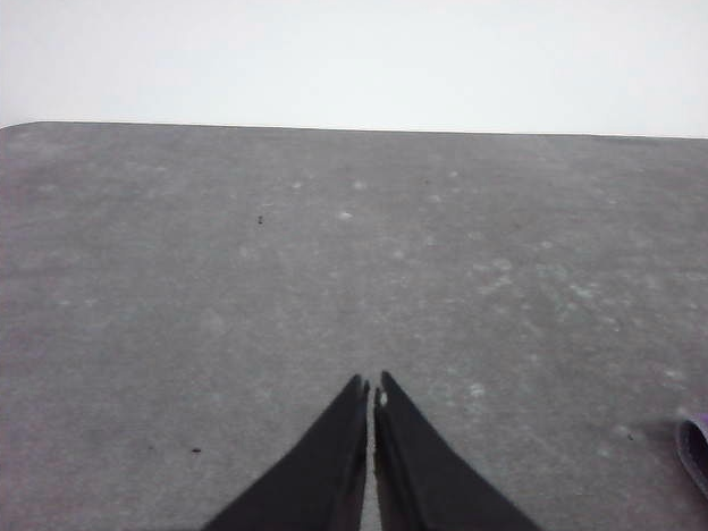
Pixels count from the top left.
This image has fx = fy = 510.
### is the camera less than 56 cm away from the point at x=228, y=314
yes

### the point at x=13, y=357 further from lens than the point at x=510, y=507
yes

### Find the depth of the point at x=626, y=373. Measure in cm.
Its depth is about 31.0 cm.

### How far back from the lens is the point at x=642, y=268? Measure in cm.
That's 41.8 cm.

### The point at x=200, y=463 — depth? Measure in cm.
Around 24.8 cm.

### Quick one: depth of the point at x=129, y=419? Measure in cm.
I'd estimate 27.1 cm.

